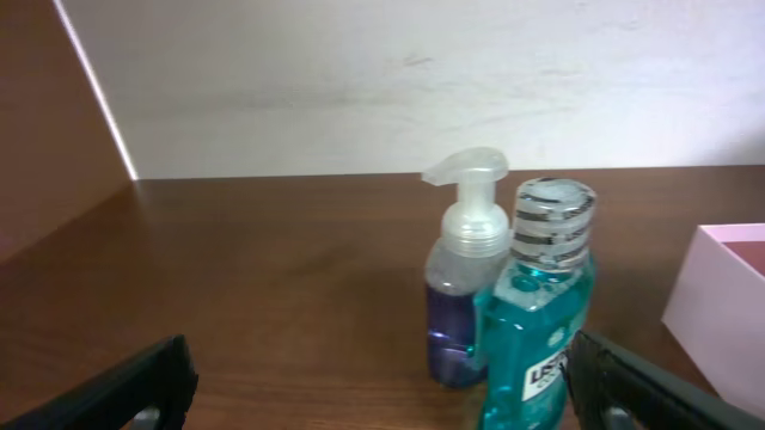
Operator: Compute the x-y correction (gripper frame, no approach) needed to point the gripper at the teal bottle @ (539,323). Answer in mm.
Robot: Aligning the claw with the teal bottle @ (539,323) in the end effector's frame takes 67 millimetres to the right and 41 millimetres down.
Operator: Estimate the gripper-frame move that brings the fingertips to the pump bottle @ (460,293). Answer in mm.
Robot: Move 48 millimetres to the right, 74 millimetres down and 121 millimetres forward.
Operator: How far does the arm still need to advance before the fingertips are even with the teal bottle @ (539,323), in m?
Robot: Looks like 0.057 metres.
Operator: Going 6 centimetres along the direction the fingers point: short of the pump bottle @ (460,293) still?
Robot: yes
